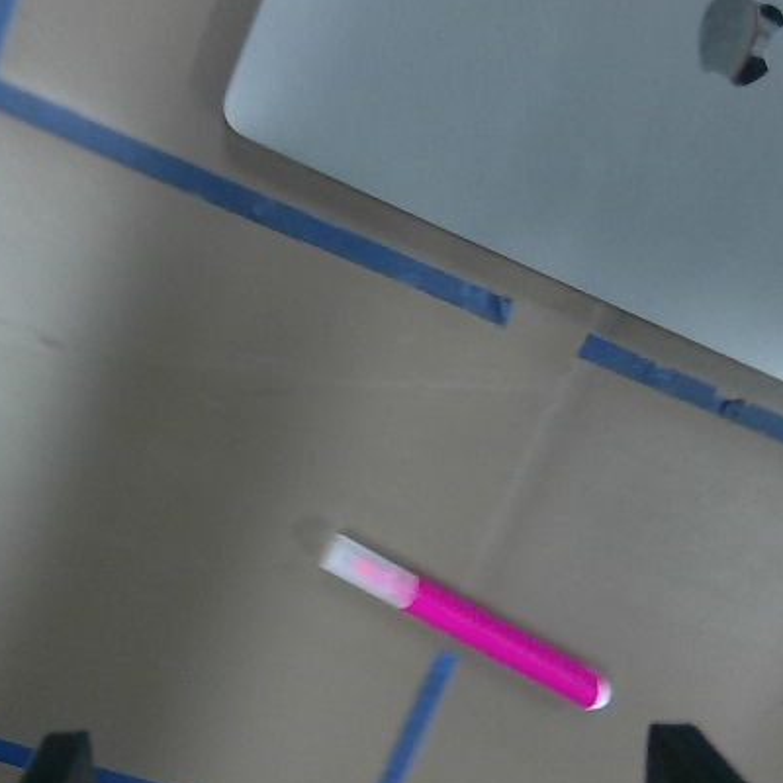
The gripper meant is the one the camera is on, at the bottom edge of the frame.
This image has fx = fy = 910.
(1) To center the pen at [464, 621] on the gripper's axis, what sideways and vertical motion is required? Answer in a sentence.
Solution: To center the pen at [464, 621] on the tool axis, the gripper moves 60 millimetres to the right and 50 millimetres down.
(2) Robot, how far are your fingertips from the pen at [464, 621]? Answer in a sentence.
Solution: Measured from the fingertips, the pen at [464, 621] is 230 millimetres away.
